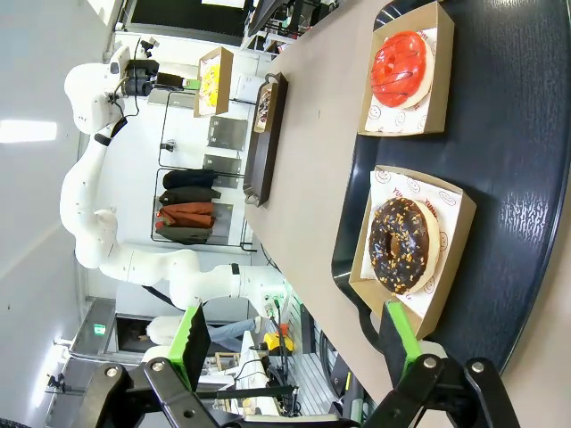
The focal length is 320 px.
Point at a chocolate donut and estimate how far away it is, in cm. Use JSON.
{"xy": [405, 232], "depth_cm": 28.3}
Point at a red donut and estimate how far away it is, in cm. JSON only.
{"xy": [399, 67], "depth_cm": 30.7}
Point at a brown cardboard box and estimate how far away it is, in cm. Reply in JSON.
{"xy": [431, 15], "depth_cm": 26.6}
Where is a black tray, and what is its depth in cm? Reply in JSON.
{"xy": [502, 149], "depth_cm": 22.1}
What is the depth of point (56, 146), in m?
2.577
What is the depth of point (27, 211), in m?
2.174
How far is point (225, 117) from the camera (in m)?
3.976
